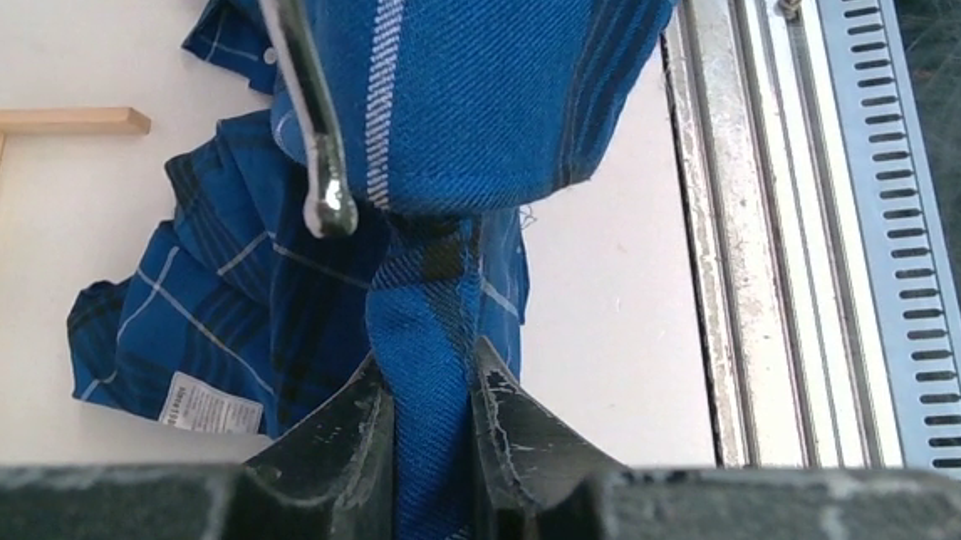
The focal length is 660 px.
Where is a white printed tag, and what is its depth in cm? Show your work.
Pixel: (195, 406)
Edges: (168, 396), (258, 428)
Size in pixels = sqrt((258 - 168)^2 + (428 - 396)^2) = 96 px
Real size ≈ 5.7 cm
Distance from the camera = focal length * real size / size in pixels = 660 * 5.7 / 96 = 39.2 cm
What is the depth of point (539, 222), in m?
0.403
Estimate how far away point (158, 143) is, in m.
0.482
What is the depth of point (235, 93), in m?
0.474
